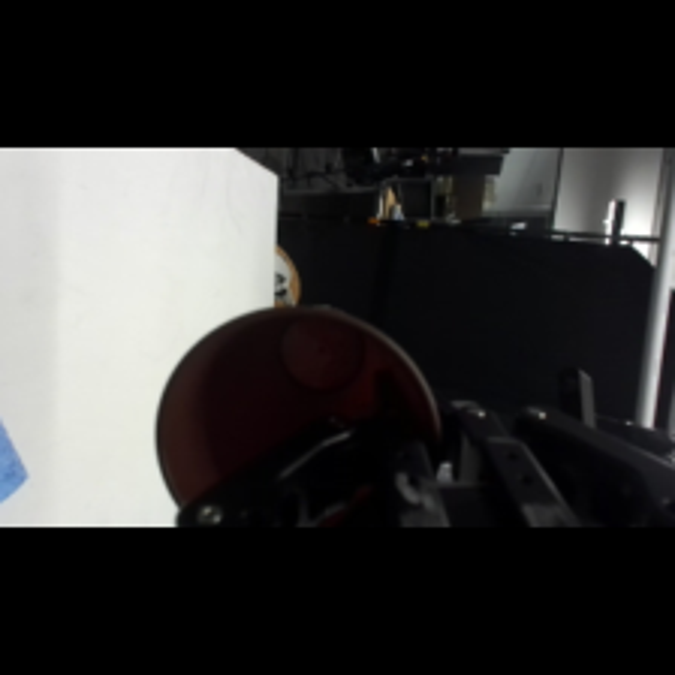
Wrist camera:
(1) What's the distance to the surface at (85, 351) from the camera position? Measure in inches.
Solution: 15.6in.
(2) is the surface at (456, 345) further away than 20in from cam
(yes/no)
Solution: yes
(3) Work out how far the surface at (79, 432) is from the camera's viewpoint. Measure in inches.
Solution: Around 15.7in.
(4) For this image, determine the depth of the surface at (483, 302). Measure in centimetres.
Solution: It's about 133.1cm away.
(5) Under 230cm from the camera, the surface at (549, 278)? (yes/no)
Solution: yes
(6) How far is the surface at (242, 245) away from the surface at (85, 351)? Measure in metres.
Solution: Somewhere around 0.329m.
